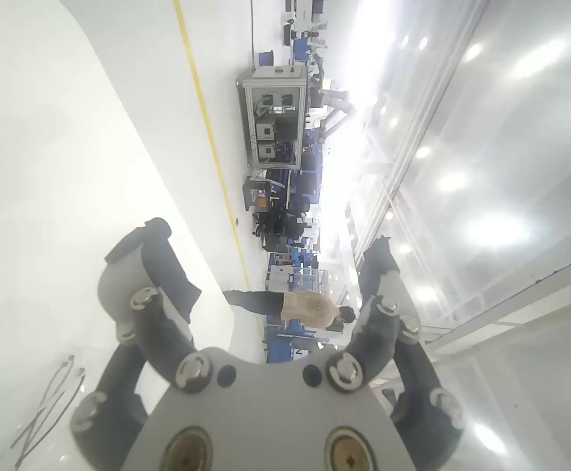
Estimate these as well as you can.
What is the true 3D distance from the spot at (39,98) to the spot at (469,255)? 5.28 meters
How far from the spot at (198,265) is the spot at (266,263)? 5.61 meters
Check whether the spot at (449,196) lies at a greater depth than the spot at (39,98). Yes
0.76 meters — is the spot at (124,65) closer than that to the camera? No
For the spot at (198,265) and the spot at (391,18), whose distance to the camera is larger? The spot at (391,18)
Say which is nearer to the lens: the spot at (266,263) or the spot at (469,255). The spot at (469,255)
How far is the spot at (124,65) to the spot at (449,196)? 5.25 meters
